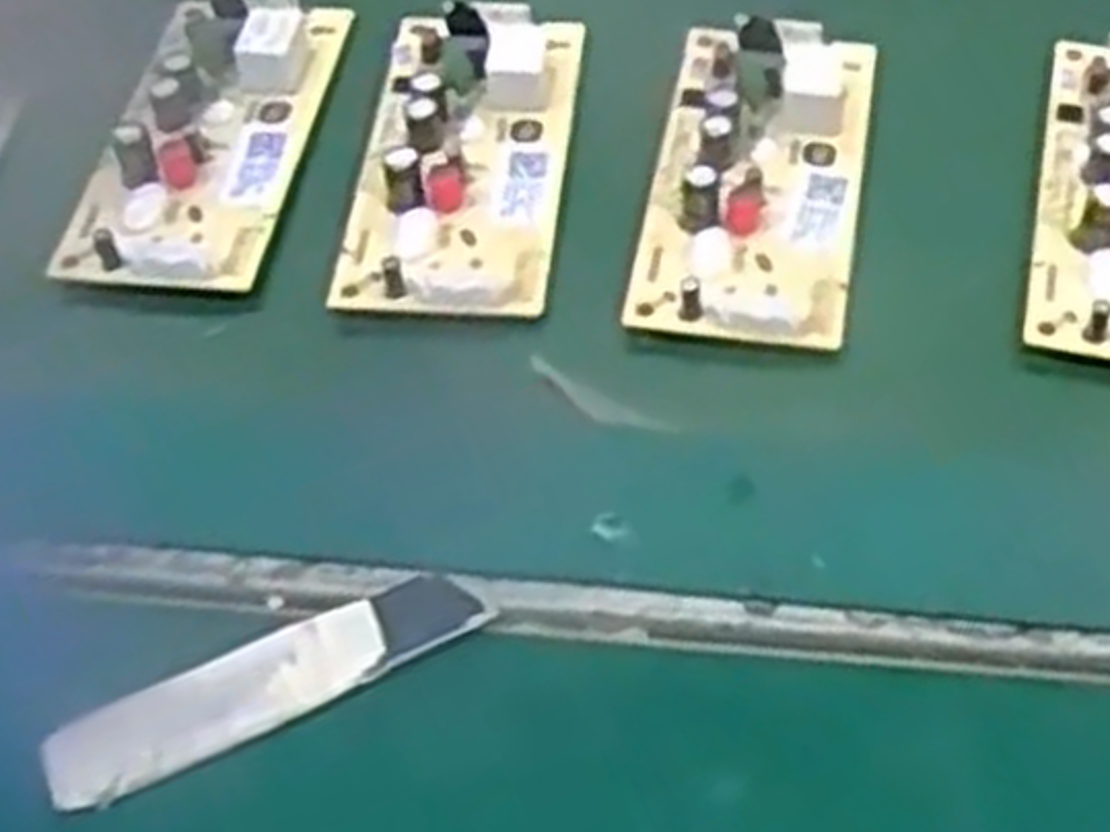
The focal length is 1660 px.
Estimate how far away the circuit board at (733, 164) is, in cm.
44.3
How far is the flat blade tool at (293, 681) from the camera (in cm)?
35.5
